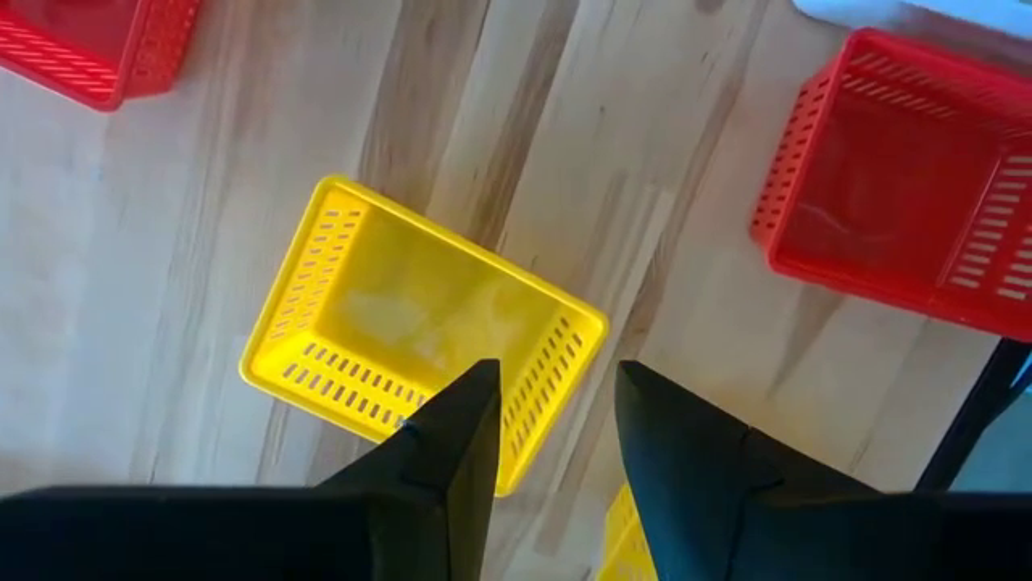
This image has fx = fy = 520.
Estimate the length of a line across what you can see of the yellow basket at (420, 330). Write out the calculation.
Physical span ≈ 15.2 cm
Opposite edges: (280, 272), (558, 411)
Apparent span = √((558 − 280)² + (411 − 272)²) = 311 px
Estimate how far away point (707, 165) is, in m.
0.295
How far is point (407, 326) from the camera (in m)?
0.313
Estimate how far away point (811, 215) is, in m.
0.299
